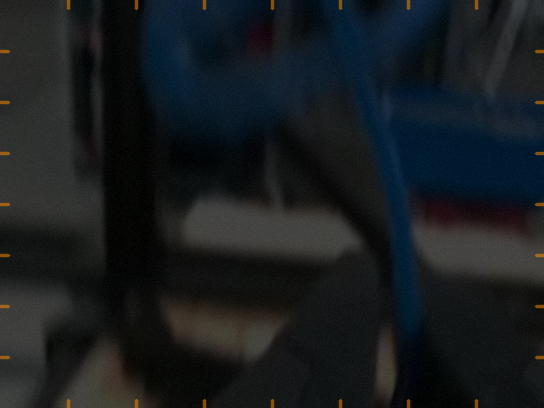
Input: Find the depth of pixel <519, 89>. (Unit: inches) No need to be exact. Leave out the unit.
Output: 172
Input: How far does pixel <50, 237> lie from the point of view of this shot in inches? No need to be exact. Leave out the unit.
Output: 23
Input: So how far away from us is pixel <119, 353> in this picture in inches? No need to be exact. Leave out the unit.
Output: 18
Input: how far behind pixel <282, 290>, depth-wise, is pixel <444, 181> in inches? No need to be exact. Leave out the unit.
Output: 55
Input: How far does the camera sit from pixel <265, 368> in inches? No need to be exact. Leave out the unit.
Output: 3
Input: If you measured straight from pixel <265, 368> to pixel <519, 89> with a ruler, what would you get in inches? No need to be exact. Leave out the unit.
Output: 183
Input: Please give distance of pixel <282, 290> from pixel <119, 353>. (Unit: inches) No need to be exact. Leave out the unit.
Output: 5
